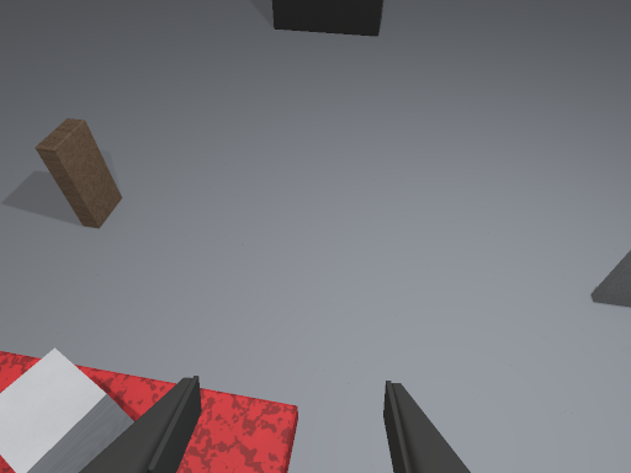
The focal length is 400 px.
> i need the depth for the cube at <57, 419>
23.1 centimetres or so.
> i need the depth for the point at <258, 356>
124.0 centimetres or so.
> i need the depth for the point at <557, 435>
108.7 centimetres or so.
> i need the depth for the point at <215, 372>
120.5 centimetres or so.
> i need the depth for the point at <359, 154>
194.1 centimetres or so.
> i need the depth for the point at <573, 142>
201.1 centimetres or so.
